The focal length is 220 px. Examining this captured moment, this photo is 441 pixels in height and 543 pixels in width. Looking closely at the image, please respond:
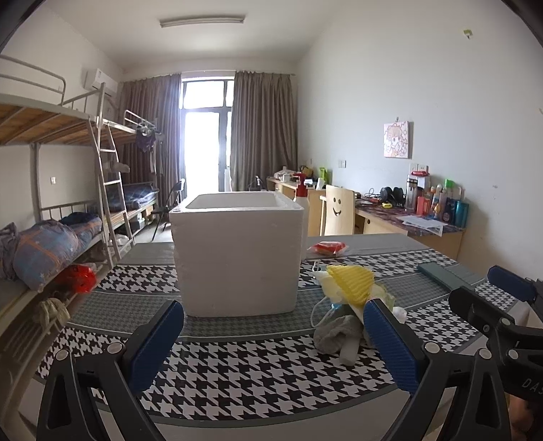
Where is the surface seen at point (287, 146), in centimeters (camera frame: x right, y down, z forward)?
(28.1, -135.9, 386.7)

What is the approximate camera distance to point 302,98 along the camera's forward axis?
3458 mm

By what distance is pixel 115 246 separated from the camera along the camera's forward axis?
5.001ft

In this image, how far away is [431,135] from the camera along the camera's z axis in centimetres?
113.2

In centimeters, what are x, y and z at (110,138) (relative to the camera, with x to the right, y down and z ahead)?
(-155.7, -83.1, 161.3)

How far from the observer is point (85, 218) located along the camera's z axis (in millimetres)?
1360

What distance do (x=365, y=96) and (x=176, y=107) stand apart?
3.08 metres

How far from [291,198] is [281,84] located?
2.41 m

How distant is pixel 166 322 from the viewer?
0.270ft

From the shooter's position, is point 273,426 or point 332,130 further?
point 332,130

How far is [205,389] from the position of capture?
0.569 feet

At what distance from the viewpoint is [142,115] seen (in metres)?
3.16

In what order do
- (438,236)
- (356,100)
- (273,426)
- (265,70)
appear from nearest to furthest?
1. (273,426)
2. (438,236)
3. (356,100)
4. (265,70)

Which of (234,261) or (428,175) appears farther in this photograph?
(428,175)

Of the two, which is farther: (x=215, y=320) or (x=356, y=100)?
(x=356, y=100)

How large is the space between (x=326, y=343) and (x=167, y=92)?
14.115ft

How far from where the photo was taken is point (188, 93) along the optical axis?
340.3 cm

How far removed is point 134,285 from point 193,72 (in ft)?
13.76

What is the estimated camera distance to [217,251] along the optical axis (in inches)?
10.62

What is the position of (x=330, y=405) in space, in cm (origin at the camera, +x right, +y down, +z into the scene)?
(5.9, 18.3, 15.6)

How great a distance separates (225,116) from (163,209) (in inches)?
79.43

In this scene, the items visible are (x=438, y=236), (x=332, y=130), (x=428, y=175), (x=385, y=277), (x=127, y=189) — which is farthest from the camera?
(x=127, y=189)

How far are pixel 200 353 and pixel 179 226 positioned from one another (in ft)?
0.52
